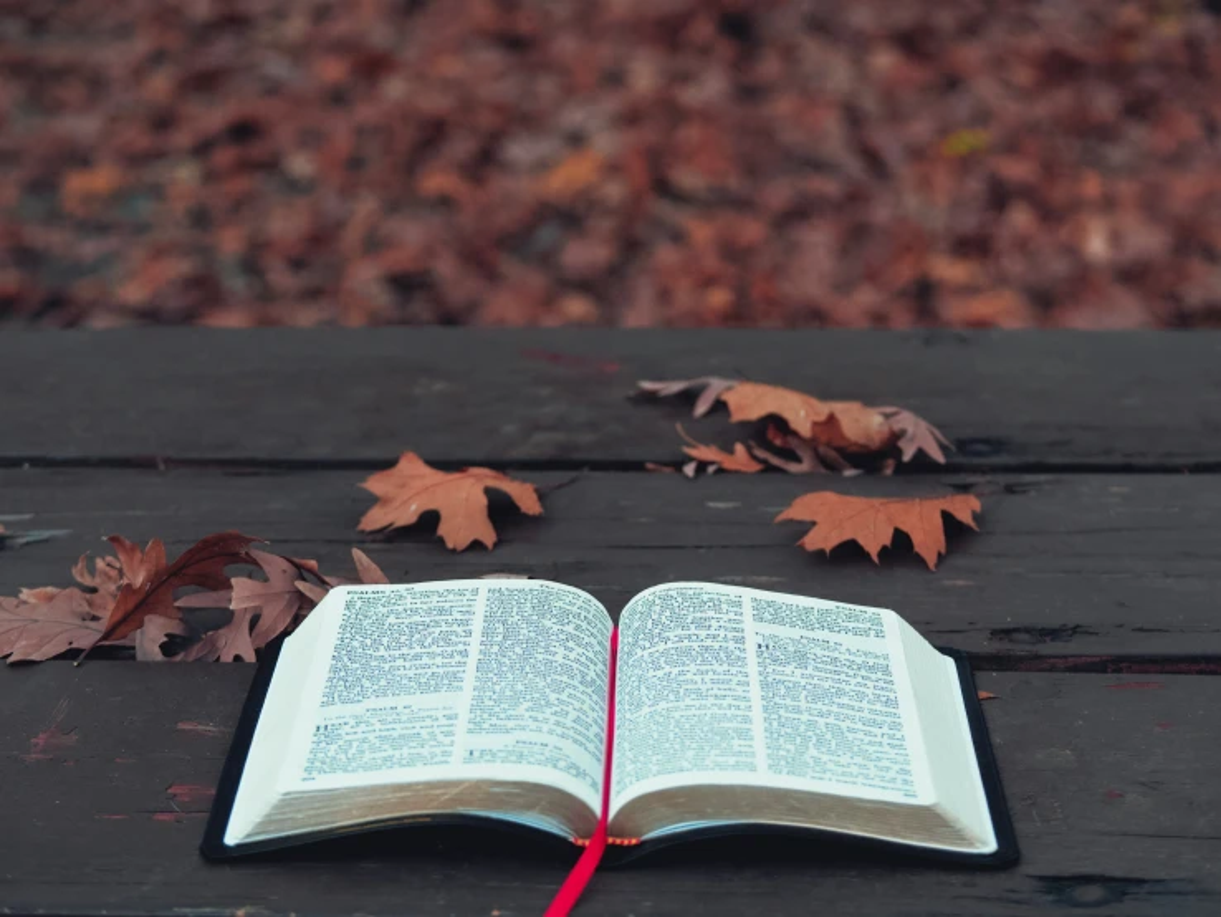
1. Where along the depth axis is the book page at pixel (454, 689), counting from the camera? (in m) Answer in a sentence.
Along the camera's viewing axis, the book page at pixel (454, 689) is 0.687 m out.
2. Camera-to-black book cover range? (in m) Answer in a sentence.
The depth at the black book cover is 0.661 m.
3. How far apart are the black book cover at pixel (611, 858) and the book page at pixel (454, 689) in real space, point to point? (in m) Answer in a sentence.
Taking depth into account, the black book cover at pixel (611, 858) and the book page at pixel (454, 689) are 0.084 m apart.
